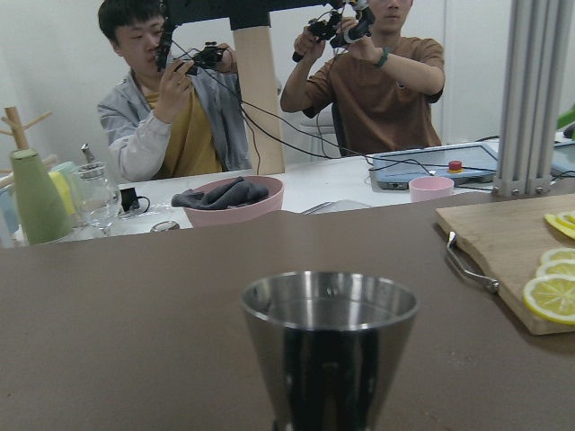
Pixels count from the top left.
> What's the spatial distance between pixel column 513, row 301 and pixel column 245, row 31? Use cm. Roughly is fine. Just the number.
87
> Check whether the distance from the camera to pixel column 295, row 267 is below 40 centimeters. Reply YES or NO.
NO
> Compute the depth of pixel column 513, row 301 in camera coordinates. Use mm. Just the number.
396
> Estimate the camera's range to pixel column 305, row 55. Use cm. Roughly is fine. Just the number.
108
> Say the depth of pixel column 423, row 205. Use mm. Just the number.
650
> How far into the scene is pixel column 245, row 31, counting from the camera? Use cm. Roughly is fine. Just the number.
101
